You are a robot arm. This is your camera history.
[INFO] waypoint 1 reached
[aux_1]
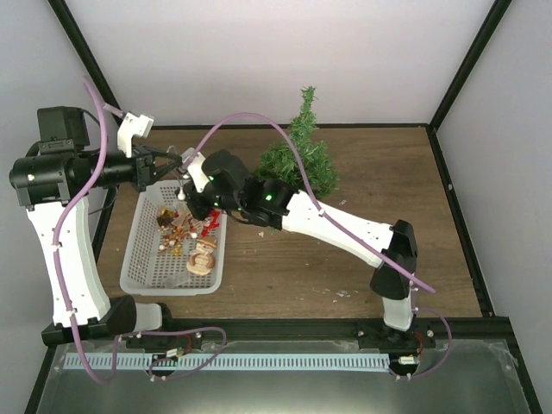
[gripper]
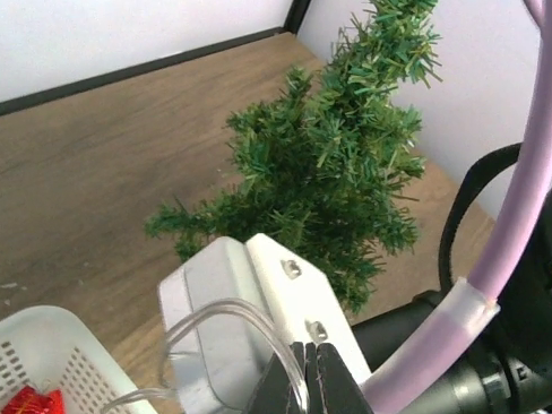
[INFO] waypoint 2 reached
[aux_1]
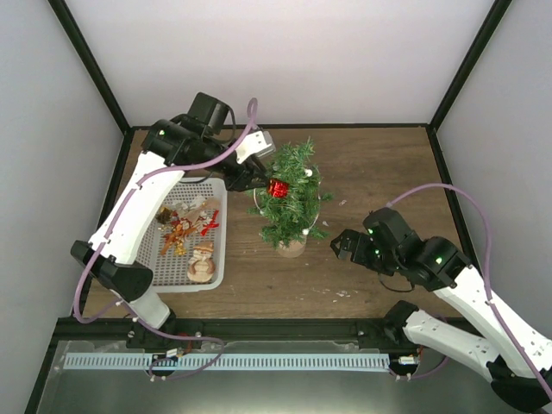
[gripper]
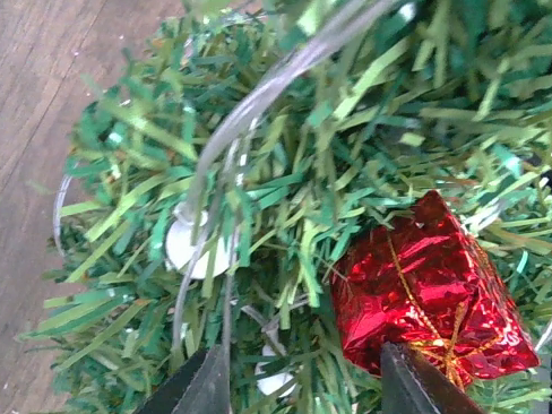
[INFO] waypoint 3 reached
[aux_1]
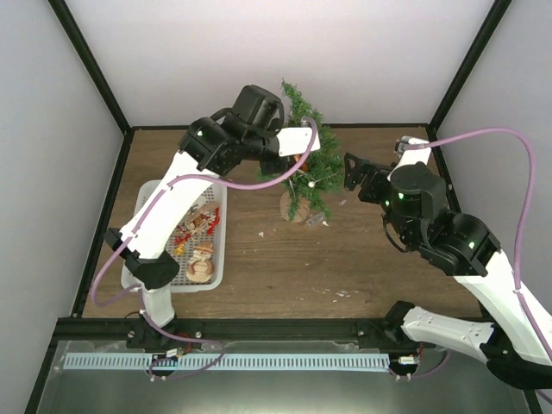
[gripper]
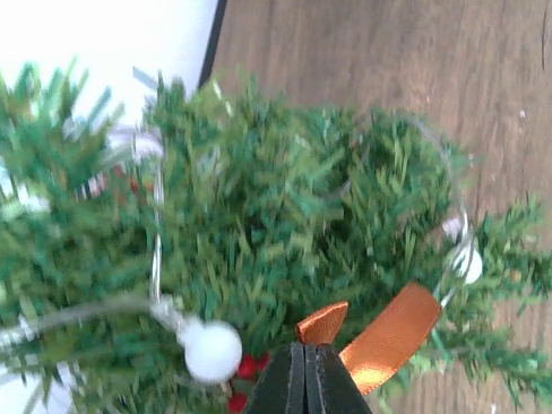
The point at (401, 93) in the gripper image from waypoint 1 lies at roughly 94.4 centimeters from the camera.
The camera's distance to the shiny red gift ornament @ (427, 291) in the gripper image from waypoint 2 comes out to 8.8 centimeters.
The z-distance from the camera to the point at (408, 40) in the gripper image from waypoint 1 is 27.4 centimeters.
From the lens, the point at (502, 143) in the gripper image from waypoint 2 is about 7.0 centimeters away.
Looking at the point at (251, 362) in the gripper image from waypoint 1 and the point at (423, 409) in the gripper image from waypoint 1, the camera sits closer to the point at (251, 362) in the gripper image from waypoint 1.
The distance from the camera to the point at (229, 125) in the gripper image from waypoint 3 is 16.8 centimeters.
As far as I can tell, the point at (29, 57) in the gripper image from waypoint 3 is 50.9 centimeters from the camera.
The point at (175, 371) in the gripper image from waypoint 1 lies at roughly 10.4 centimeters from the camera.
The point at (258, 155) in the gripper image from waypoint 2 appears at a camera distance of 8.4 centimeters.
